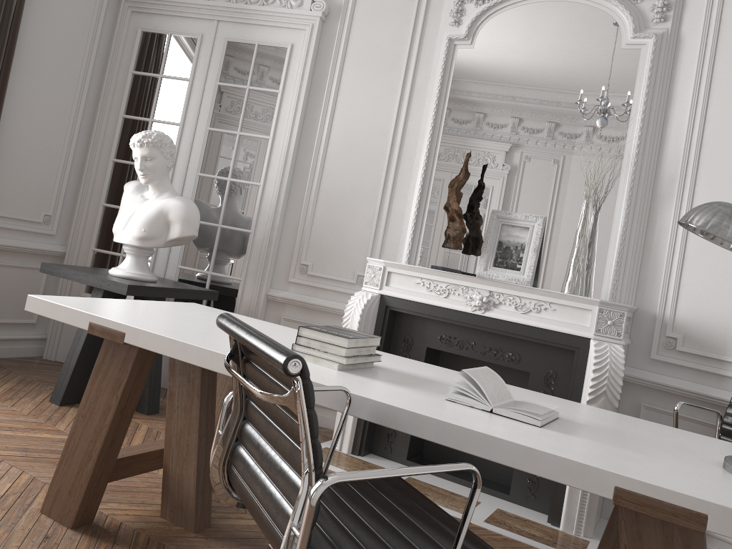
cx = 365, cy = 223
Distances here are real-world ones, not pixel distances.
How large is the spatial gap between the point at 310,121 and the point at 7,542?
304 centimetres

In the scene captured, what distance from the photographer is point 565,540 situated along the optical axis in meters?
2.96

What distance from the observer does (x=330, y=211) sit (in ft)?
14.1

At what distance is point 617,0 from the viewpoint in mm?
3703

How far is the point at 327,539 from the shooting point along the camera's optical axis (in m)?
1.31

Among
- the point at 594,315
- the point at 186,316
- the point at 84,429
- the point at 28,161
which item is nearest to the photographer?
the point at 84,429

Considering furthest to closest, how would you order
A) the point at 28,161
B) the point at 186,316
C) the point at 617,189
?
the point at 28,161 → the point at 617,189 → the point at 186,316

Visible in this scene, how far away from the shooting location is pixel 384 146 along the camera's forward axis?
14.0 ft

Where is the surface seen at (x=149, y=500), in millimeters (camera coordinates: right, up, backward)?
(-874, -1116, -2546)

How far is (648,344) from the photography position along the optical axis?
3407mm

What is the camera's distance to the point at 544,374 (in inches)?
132

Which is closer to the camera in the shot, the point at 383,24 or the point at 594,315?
the point at 594,315

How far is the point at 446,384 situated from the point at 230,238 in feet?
8.53

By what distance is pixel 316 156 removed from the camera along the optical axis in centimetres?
437

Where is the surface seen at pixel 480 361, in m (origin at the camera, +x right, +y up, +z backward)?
(0.69, -0.83, -3.78)

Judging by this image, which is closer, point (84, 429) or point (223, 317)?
point (223, 317)

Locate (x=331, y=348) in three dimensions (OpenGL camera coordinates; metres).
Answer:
(-0.11, -0.40, -2.02)

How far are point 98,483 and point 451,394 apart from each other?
52.2 inches

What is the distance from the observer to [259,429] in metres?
1.36

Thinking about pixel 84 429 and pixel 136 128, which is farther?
pixel 136 128

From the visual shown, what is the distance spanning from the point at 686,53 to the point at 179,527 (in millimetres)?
3457

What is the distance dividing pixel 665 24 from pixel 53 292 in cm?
447

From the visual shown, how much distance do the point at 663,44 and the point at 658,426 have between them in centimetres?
236
